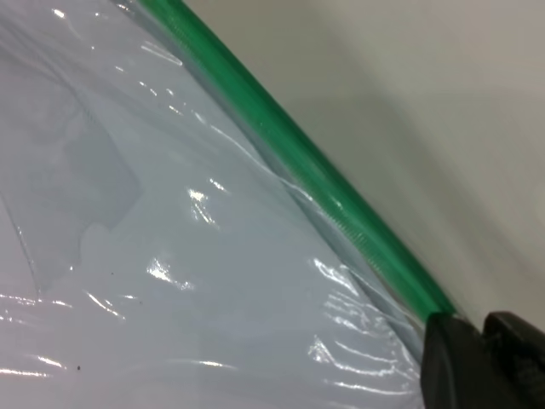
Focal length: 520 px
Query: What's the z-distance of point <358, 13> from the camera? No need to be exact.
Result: 7 in
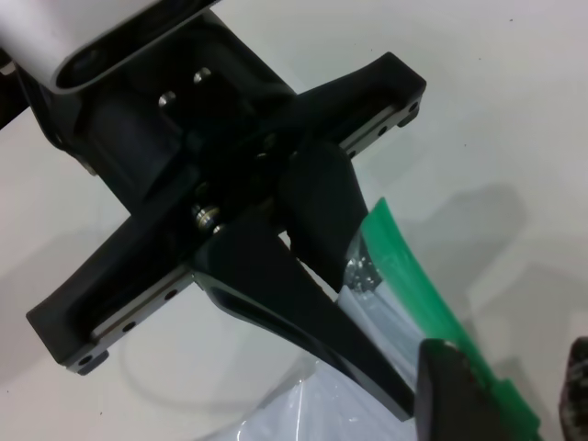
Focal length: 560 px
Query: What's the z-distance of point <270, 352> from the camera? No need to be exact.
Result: 9 in
